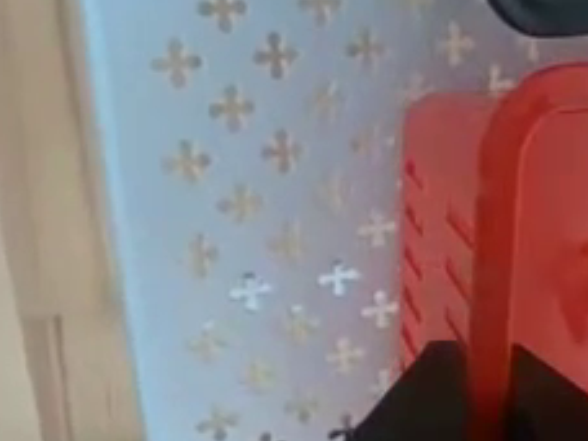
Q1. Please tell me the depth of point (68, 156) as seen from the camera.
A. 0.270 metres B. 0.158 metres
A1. A

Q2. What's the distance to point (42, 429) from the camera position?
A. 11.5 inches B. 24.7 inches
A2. A

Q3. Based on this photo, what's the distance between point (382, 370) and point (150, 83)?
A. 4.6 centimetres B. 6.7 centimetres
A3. B

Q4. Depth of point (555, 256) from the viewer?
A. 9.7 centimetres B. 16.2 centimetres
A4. B

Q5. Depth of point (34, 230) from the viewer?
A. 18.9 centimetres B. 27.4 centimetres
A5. B

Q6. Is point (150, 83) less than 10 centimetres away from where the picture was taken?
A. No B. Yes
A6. A

